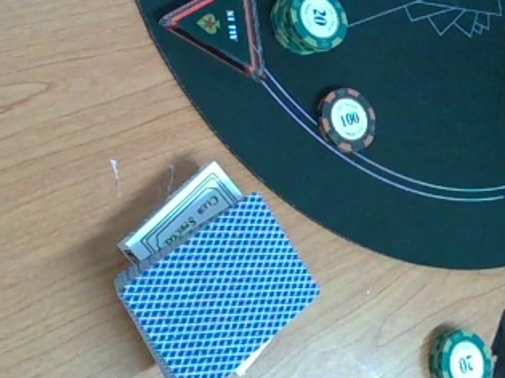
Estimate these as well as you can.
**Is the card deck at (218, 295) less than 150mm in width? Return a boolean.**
true

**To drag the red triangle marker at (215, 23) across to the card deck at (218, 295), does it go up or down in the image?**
down

